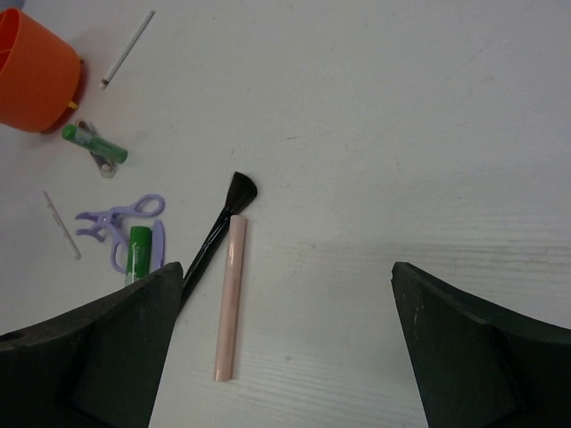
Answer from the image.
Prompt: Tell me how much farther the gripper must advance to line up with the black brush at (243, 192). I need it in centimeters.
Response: 13.2 cm

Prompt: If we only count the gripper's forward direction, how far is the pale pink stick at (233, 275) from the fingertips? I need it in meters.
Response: 0.070 m

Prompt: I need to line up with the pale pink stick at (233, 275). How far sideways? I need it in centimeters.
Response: 4.3 cm left

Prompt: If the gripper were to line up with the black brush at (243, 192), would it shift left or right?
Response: left

